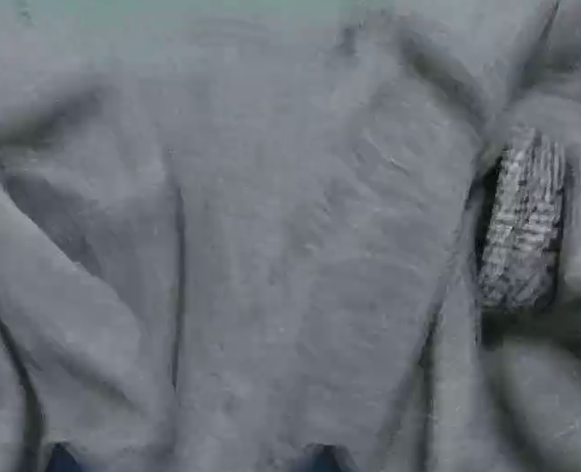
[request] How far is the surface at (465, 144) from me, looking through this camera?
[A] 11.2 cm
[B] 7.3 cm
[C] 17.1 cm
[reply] C
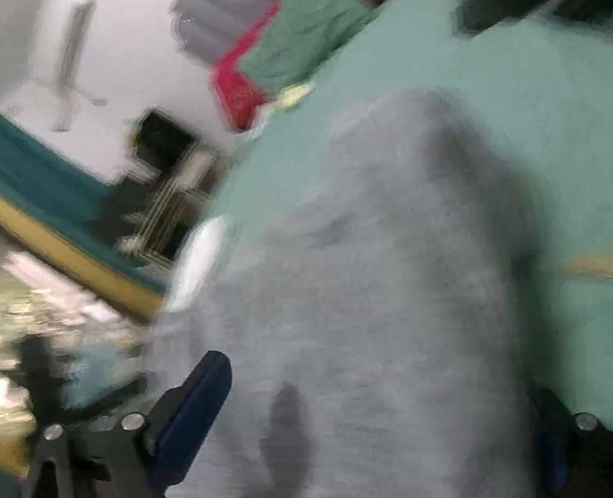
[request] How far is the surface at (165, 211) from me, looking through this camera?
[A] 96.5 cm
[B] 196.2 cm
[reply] B
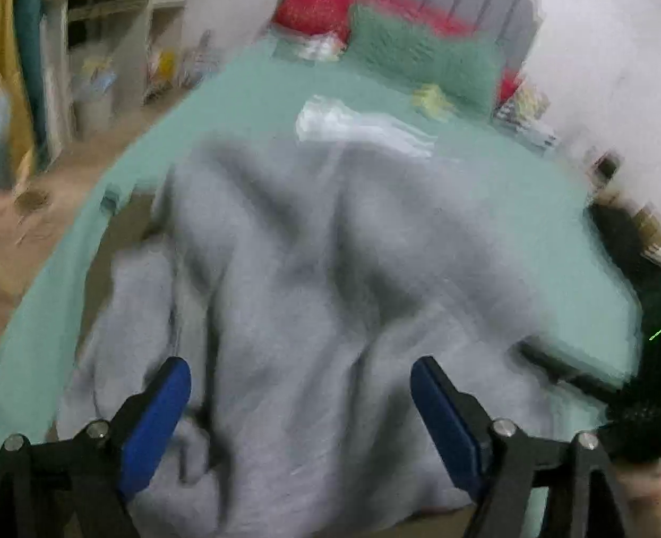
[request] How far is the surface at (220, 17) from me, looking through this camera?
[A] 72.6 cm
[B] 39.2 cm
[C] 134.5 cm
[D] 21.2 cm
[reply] C
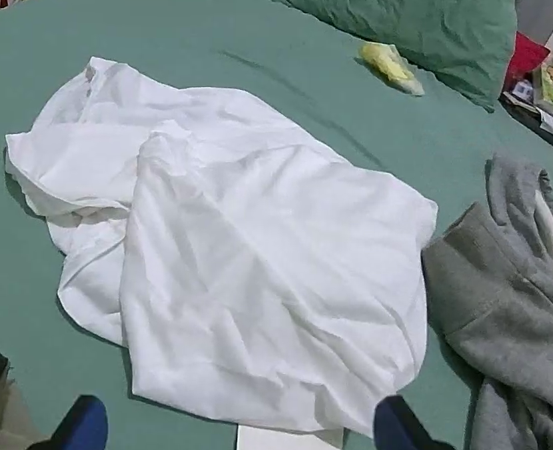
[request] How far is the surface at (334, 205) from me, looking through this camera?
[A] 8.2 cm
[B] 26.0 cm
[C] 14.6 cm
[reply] B
